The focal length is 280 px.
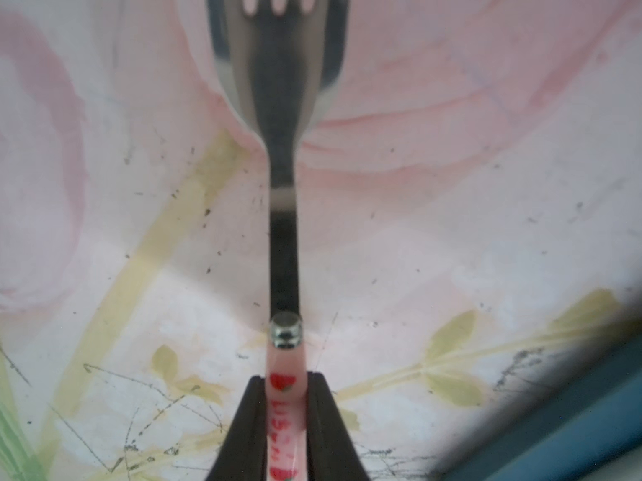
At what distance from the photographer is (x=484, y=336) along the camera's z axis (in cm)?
11.4

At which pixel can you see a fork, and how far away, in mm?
[282, 160], 81 mm

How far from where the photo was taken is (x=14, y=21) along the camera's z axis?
0.061 m

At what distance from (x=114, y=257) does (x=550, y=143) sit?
139 mm

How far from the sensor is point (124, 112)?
0.237 feet

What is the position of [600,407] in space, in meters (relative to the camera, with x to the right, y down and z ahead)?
(0.108, 0.061, 0.127)

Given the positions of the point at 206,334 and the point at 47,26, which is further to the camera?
the point at 206,334

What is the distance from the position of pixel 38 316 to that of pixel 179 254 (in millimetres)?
68

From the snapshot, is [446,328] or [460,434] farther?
[460,434]

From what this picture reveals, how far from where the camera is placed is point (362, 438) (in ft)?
0.452

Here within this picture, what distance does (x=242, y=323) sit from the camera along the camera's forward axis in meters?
0.106

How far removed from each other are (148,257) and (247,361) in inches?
2.17

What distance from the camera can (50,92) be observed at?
6.8 cm

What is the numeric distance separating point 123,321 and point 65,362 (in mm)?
39

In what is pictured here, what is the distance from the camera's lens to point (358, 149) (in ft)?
0.268

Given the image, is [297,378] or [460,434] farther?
[460,434]

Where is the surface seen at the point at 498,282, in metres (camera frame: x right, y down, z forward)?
(0.059, 0.013, 0.104)

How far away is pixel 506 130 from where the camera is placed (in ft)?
0.271
